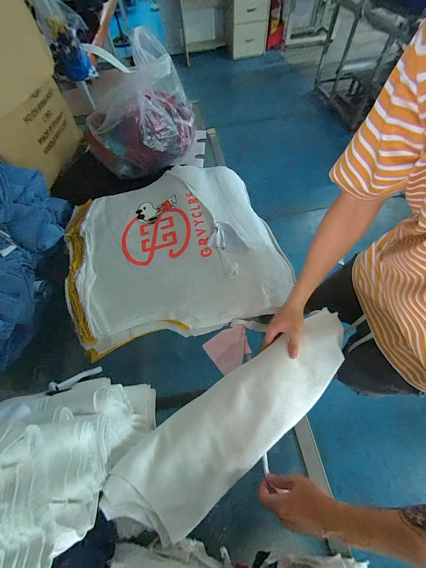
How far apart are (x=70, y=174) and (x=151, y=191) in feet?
2.036

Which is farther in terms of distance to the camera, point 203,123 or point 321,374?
point 203,123

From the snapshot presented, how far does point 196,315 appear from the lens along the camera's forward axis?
0.595m

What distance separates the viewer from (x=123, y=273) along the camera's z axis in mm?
655

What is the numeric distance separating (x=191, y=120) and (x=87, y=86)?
91.5 cm

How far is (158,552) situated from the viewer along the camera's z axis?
1.311ft

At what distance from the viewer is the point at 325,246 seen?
470 millimetres

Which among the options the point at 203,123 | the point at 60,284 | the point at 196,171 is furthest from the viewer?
the point at 203,123

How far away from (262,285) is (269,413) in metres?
0.315

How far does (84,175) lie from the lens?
114.8 centimetres

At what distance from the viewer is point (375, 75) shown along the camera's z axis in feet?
6.108

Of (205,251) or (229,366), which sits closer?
(229,366)

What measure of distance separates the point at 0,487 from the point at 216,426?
332 mm

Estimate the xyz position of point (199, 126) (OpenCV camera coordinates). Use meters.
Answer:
(-0.066, -0.797, 1.115)

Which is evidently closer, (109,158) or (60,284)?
(60,284)

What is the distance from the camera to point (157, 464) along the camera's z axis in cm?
42.9

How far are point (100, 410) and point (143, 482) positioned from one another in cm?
15.4

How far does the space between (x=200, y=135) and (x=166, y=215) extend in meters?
0.666

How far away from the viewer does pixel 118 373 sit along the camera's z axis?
0.595m

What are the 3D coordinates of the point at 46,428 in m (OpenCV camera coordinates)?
(-0.242, 0.210, 0.321)

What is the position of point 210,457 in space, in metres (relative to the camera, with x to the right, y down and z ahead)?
(-0.005, 0.346, 0.439)

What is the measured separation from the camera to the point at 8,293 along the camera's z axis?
556 millimetres

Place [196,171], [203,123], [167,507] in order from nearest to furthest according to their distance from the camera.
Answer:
[167,507] < [196,171] < [203,123]
